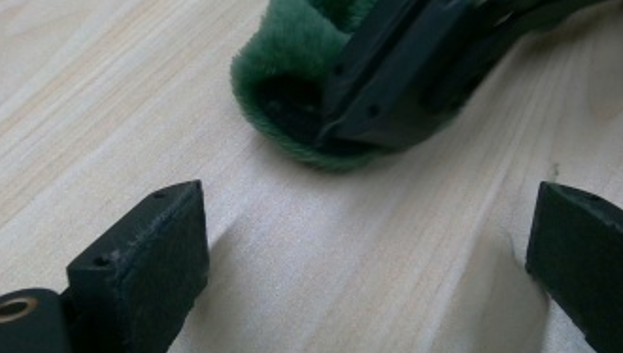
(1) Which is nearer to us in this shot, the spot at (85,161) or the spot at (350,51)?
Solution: spot at (350,51)
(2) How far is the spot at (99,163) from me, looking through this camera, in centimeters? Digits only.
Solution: 12.1
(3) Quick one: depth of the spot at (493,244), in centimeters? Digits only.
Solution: 10.4
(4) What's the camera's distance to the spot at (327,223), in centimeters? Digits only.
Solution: 10.9
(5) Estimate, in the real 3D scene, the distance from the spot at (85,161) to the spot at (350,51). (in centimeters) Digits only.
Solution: 8.3
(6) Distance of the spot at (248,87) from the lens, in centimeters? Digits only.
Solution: 9.7
